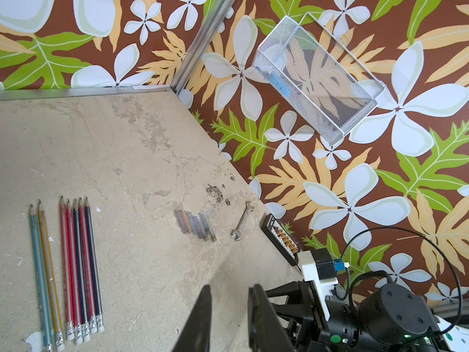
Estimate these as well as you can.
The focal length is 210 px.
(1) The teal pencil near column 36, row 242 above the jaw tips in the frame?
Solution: Yes.
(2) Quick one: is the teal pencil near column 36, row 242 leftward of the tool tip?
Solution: Yes.
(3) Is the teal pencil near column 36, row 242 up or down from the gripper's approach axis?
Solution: Down.
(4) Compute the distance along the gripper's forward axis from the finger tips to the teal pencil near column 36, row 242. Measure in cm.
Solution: Approx. 14.5 cm.
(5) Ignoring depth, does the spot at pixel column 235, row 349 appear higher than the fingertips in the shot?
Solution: No.
